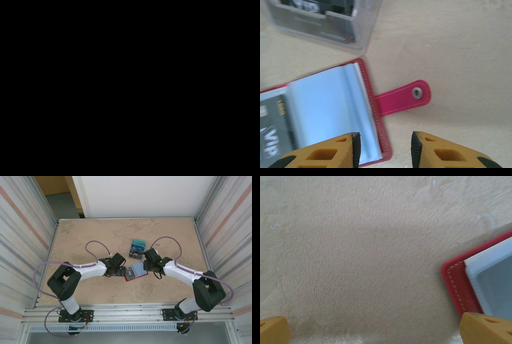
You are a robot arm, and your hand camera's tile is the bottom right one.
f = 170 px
Operator: I need to know whether the holder at (457, 286) is less than 2 centimetres from the hand's fingertips.
Robot: No.
